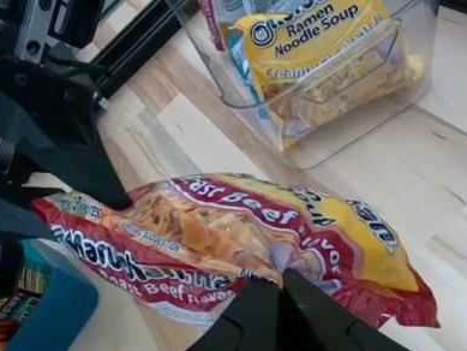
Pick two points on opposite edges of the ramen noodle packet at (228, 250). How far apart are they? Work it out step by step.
Real span ≈ 11.3 cm
Edges: (71, 250), (403, 250)
Span in the image = 403 - 71 = 332 px
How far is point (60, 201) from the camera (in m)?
0.15
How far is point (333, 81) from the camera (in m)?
0.28
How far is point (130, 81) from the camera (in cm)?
53.9
